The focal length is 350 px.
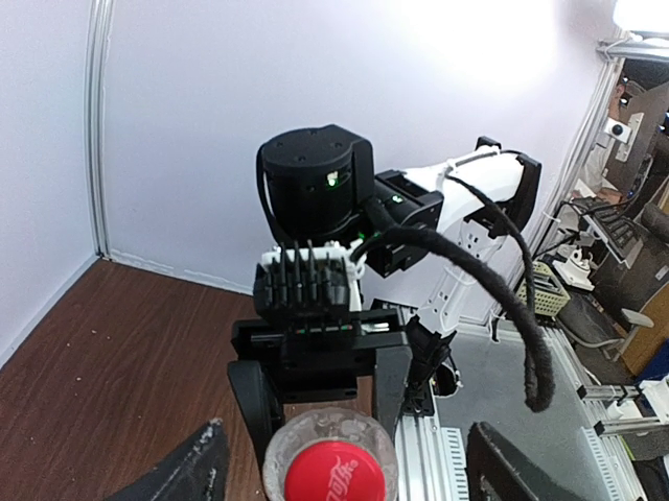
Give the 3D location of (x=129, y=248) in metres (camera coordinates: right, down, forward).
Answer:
(-0.537, -0.031, 0.769)

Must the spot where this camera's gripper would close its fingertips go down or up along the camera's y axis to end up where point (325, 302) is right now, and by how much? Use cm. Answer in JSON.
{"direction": "up", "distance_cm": 3.8}

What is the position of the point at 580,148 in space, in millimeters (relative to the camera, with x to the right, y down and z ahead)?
(496, -236, 599)

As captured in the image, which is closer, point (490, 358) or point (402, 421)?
point (402, 421)

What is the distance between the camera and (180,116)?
2.013ft

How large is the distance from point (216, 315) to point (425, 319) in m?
0.41

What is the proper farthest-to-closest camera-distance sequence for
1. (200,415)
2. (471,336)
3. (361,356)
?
(471,336) > (200,415) > (361,356)

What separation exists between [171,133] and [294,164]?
58.3 centimetres

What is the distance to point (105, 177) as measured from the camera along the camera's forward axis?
67.8 cm

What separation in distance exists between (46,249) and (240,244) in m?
0.43

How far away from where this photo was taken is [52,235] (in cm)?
55.8

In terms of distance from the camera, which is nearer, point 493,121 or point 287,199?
point 287,199

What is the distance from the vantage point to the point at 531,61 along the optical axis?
0.53 m

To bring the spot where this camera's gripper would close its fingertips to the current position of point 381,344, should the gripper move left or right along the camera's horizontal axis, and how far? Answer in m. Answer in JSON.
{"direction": "right", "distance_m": 0.019}

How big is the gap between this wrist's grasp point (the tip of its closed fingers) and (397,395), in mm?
85

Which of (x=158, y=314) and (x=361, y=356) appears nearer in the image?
(x=361, y=356)

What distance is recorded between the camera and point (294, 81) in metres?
0.58

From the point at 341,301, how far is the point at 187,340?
1.862 feet

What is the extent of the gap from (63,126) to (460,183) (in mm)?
727

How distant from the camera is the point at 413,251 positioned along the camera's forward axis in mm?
273

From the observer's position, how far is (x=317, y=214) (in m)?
0.21

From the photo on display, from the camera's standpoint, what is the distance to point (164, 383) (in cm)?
50.9

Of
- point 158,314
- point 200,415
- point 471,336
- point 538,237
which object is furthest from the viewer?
point 471,336

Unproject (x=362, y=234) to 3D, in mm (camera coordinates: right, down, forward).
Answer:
(13, -20, 259)

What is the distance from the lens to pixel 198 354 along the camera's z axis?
582 mm

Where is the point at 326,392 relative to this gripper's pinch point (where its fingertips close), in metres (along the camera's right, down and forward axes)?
(-0.012, 0.032, 0.122)

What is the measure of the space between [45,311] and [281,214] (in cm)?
66.1
